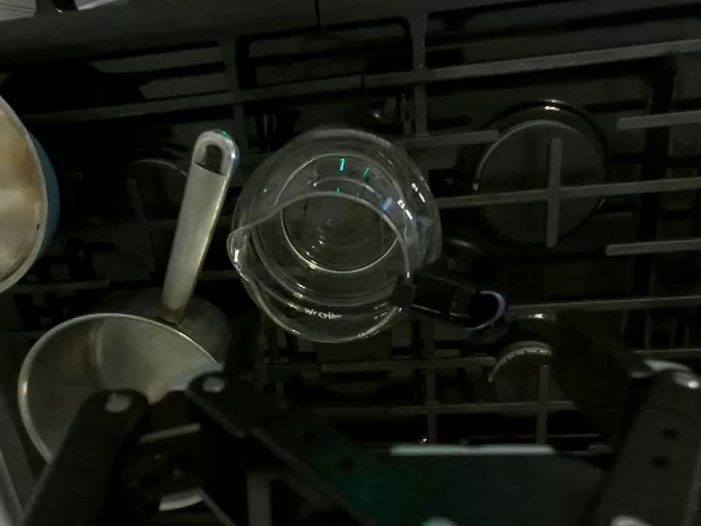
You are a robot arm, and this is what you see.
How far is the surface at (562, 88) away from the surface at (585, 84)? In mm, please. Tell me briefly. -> Measured in 3D, the distance from the surface at (562, 88) to the surface at (585, 84) is 17 millimetres.
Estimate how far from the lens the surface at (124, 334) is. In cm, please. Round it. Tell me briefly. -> The range from the camera to the surface at (124, 334) is 49 centimetres.
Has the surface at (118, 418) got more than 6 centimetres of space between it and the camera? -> yes
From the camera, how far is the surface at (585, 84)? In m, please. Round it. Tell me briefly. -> The z-distance from the camera to the surface at (585, 84) is 0.43 metres.
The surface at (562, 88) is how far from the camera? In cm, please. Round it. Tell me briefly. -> The depth of the surface at (562, 88) is 43 centimetres.
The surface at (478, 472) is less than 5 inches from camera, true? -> yes
